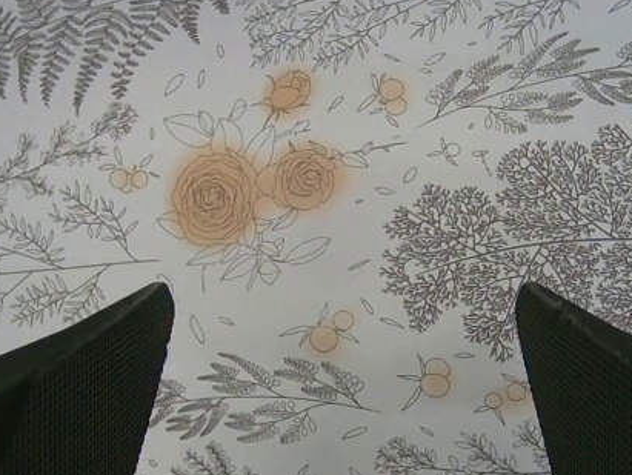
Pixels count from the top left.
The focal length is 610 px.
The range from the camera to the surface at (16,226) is 11 inches.
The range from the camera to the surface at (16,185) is 12 inches.
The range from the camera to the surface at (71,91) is 11 inches.
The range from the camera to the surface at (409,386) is 9 inches.
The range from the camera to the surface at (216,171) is 11 inches.
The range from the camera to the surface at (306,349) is 10 inches.
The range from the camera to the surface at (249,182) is 10 inches.
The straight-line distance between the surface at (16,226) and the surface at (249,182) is 5 inches.
